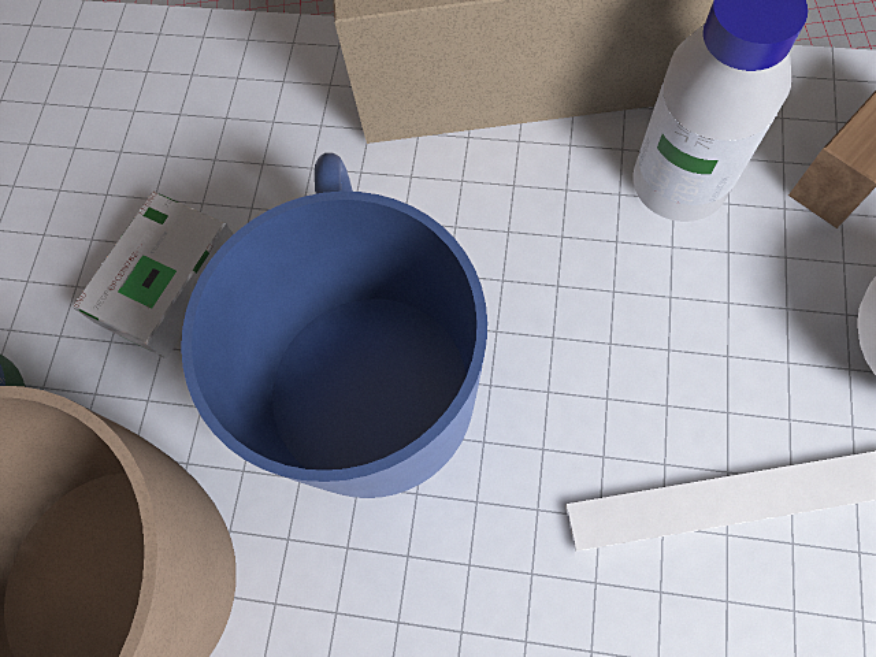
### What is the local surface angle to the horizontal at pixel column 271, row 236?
87°

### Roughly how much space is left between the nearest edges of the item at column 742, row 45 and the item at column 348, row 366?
0.102 m

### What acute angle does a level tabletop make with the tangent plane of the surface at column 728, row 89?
67°

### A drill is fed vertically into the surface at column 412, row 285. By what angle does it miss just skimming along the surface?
4°

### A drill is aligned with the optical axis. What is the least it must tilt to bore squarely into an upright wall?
69°

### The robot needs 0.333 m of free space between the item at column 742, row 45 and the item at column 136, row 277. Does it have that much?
nope

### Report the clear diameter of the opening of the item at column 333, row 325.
0.092 m

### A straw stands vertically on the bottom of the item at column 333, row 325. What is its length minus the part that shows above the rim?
0.077 m

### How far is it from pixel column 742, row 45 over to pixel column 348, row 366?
0.189 m

